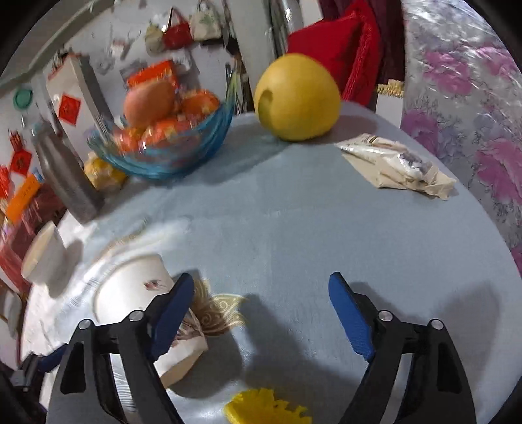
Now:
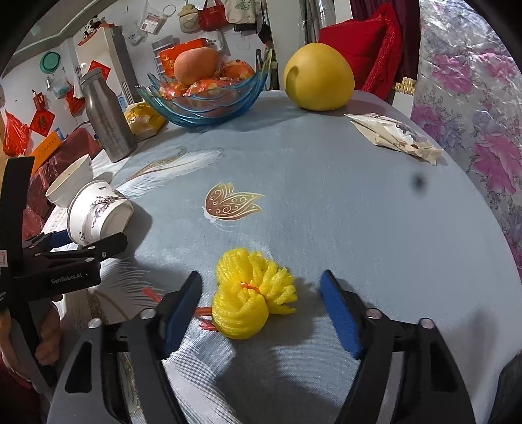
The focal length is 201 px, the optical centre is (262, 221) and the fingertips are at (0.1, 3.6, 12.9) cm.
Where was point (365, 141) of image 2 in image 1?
[364, 183]
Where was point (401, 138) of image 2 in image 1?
[408, 173]
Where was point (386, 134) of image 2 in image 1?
[388, 170]
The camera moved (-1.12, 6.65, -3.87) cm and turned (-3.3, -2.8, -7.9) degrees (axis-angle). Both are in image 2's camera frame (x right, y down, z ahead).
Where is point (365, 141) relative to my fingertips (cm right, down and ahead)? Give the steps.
Match in image 1: (364, 183)
Lens distortion: too large to triangulate
Depth: about 22.0 cm
Right of the camera: about 13.4 cm
Down from the camera: about -10.3 cm
Offset = (right, down, depth) - fingertips = (13.4, -10.3, 22.0) - (0.1, 3.6, 12.9) = (13.3, -13.9, 9.1) cm
Between the fingers? no
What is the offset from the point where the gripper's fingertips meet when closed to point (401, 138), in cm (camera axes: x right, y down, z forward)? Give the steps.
Match in image 1: (408, 173)
Lens distortion: too large to triangulate
Depth: about 19.5 cm
Right of the camera: about 17.9 cm
Down from the camera: about -10.6 cm
Offset = (right, down, depth) - fingertips = (17.9, -10.6, 19.5) - (0.1, 3.6, 12.9) = (17.8, -14.2, 6.6) cm
Between the fingers? no
